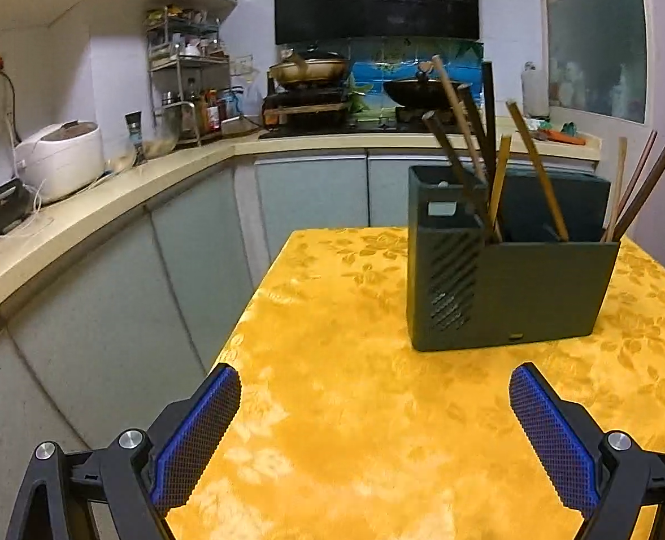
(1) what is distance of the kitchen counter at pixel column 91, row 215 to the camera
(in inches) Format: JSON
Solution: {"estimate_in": 20.5}
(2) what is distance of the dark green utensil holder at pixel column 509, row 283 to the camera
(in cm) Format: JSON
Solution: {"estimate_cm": 27.7}
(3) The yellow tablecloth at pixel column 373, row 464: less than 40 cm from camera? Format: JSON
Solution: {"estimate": true}
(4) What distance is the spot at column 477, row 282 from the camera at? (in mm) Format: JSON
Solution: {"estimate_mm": 280}
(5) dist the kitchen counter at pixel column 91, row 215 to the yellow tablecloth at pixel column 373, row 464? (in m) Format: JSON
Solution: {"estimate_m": 0.607}
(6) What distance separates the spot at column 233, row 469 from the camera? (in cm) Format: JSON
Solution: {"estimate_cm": 22.4}
